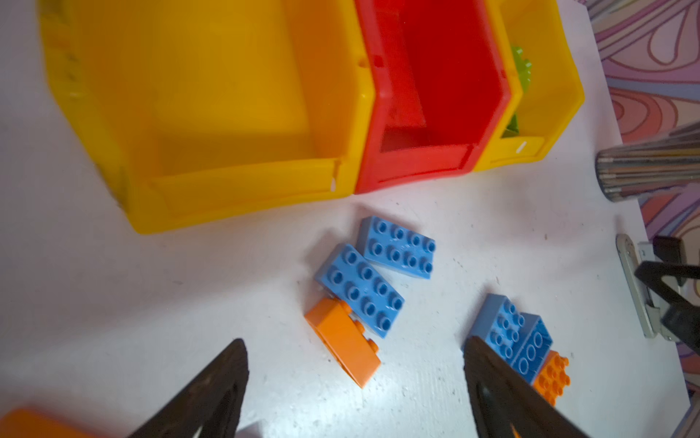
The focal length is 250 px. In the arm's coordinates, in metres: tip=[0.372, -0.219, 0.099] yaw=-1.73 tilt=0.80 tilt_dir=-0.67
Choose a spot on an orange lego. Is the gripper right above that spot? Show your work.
Orange lego: at (353, 350)
Where the gripper would land: (296, 316)
Offset right in the picture ≈ 0.029 m
Offset up in the picture ≈ -0.017 m
Picture right, in the arm's axes = (cos(yaw), sin(yaw)) = (cos(-1.73), sin(-1.73)) = (-0.159, -0.987)
Picture up, in the arm's axes = (-sin(yaw), cos(yaw)) = (0.987, -0.159)
Move = offset right × picture right + offset up × picture up = 0.029 × (-0.159, -0.987) + (-0.017) × (0.987, -0.159) = (-0.021, -0.026) m
Target = tip + move = (0.372, -0.219) + (-0.021, -0.026) = (0.351, -0.245) m
Distance to move = √((-0.021)² + (-0.026)²) = 0.033 m
Lined up (within 0.02 m)? 0.033 ≥ 0.02, so no
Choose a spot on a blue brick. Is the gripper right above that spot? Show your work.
Blue brick: at (346, 274)
Where the gripper would land: (296, 316)
Offset right in the picture ≈ 0.028 m
Offset up in the picture ≈ 0.027 m
Picture right, in the arm's axes = (cos(yaw), sin(yaw)) = (cos(-1.73), sin(-1.73)) = (-0.159, -0.987)
Picture up, in the arm's axes = (-sin(yaw), cos(yaw)) = (0.987, -0.159)
Move = offset right × picture right + offset up × picture up = 0.028 × (-0.159, -0.987) + 0.027 × (0.987, -0.159) = (0.022, -0.032) m
Target = tip + move = (0.372, -0.219) + (0.022, -0.032) = (0.394, -0.251) m
Distance to move = √(0.022² + (-0.032)²) = 0.039 m
Lined up (within 0.02 m)? 0.039 ≥ 0.02, so no
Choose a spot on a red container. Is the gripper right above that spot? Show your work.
Red container: at (441, 84)
Where the gripper would land: (296, 316)
Offset right in the picture ≈ 0.116 m
Offset up in the picture ≈ 0.186 m
Picture right, in the arm's axes = (cos(yaw), sin(yaw)) = (cos(-1.73), sin(-1.73)) = (-0.159, -0.987)
Picture up, in the arm's axes = (-sin(yaw), cos(yaw)) = (0.987, -0.159)
Move = offset right × picture right + offset up × picture up = 0.116 × (-0.159, -0.987) + 0.186 × (0.987, -0.159) = (0.165, -0.144) m
Target = tip + move = (0.372, -0.219) + (0.165, -0.144) = (0.537, -0.363) m
Distance to move = √(0.165² + (-0.144)²) = 0.219 m
Lined up (within 0.02 m)? 0.219 ≥ 0.02, so no
